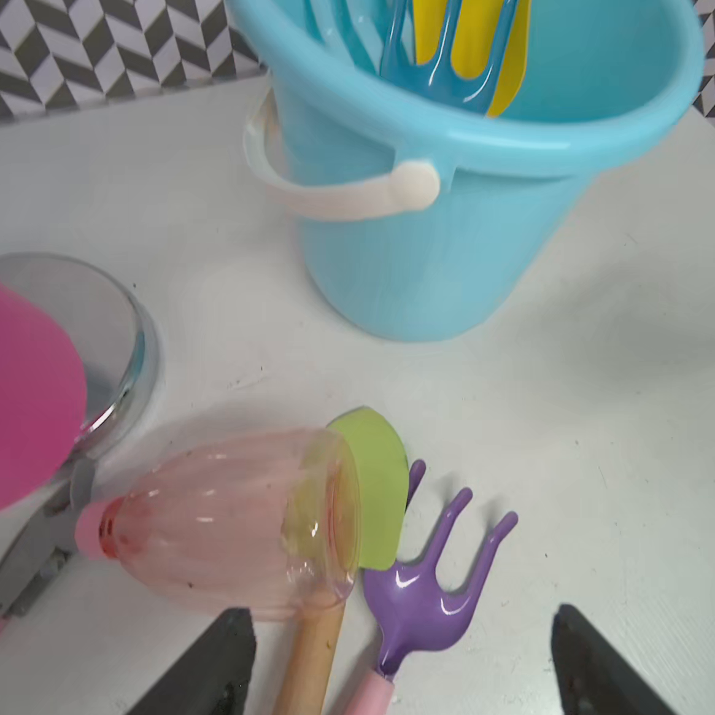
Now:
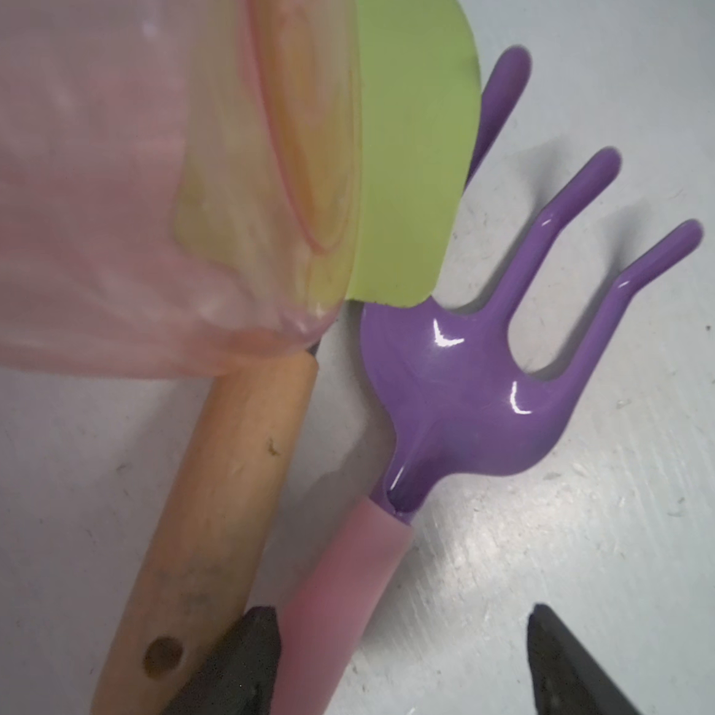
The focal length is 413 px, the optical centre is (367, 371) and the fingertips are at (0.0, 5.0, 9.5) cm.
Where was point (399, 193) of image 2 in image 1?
[374, 521]
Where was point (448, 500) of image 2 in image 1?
[412, 666]
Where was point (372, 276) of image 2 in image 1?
[368, 556]
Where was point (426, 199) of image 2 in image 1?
[388, 520]
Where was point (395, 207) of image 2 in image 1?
[373, 527]
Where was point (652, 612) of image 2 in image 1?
out of view
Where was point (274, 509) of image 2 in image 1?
[328, 673]
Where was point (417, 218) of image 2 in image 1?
[383, 530]
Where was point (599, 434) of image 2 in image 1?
[493, 622]
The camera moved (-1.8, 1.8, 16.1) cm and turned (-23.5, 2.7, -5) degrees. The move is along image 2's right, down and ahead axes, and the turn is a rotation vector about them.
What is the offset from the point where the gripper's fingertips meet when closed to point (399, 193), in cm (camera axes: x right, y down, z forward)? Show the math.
In image 1: (374, 521)
Lens distortion: small, but non-square pixels can throw off triangulation
Estimated depth ≈ 10.1 cm
Right of the camera ≈ 0.8 cm
Down from the camera ≈ -4.1 cm
From the fingertips = (right, down, depth) - fingertips = (0.8, -4.1, 10.1) - (0.0, 5.0, 9.5) = (0.8, -9.1, 0.6) cm
Between the fingers? no
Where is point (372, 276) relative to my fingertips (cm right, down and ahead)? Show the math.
In image 1: (368, 556)
Lens distortion: small, but non-square pixels can throw off triangulation
Estimated depth ≈ 10.2 cm
Right of the camera = (x - centre x) * depth / focal length = (372 - 367) * 10.2 / 413 = 0.1 cm
Down from the camera = (y - centre y) * depth / focal length = (276 - 371) * 10.2 / 413 = -2.3 cm
From the fingertips = (right, down, depth) - fingertips = (0.1, -2.3, 10.2) - (0.0, 5.0, 9.5) = (0.1, -7.3, 0.7) cm
Between the fingers? no
